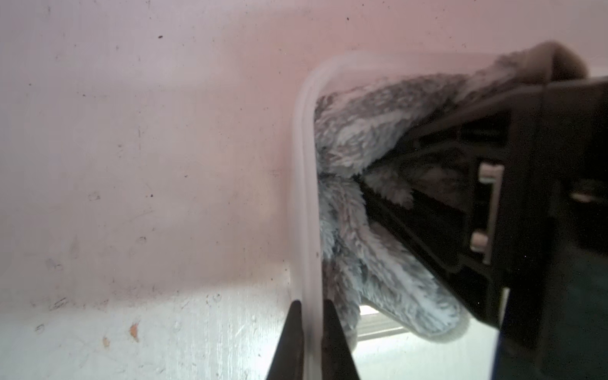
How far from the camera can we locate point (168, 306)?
0.132 meters

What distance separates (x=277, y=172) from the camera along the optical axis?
14.0cm

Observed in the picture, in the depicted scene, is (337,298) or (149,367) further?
(149,367)

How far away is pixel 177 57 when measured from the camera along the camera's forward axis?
13.0 centimetres

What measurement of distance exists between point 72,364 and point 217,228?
83 mm

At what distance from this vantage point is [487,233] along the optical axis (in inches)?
3.19

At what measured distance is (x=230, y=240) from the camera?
137 millimetres

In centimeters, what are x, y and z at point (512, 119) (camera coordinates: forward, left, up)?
(6.8, -5.6, 1.8)

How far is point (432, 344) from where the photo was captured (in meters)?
0.158

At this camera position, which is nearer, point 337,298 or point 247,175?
point 337,298

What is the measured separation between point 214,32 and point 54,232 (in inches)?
4.65

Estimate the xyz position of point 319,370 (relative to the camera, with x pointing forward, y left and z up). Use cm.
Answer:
(8.0, -0.5, -5.0)

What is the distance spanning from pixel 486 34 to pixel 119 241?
0.245m

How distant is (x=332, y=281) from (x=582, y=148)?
88 millimetres

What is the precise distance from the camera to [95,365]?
0.416ft

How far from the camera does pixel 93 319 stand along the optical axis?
0.126 m

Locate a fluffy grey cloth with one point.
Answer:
(353, 132)
